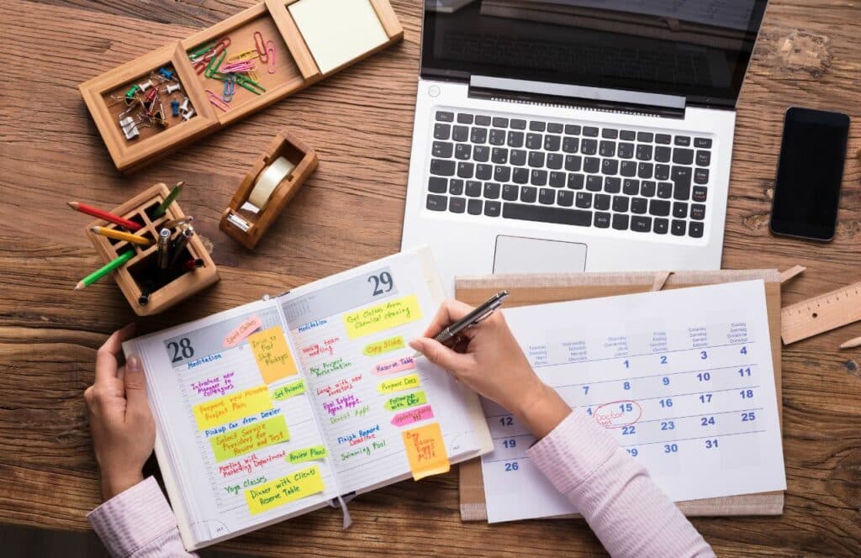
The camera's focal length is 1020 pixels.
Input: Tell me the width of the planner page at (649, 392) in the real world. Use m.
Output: 0.290 m.
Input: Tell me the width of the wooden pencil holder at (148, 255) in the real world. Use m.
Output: 0.088 m.
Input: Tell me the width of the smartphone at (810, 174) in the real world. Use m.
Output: 0.066 m.
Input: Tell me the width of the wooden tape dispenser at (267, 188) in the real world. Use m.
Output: 0.049 m.
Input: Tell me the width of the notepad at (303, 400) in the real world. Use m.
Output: 0.281 m.
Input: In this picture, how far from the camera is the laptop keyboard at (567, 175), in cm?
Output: 103.7 cm.
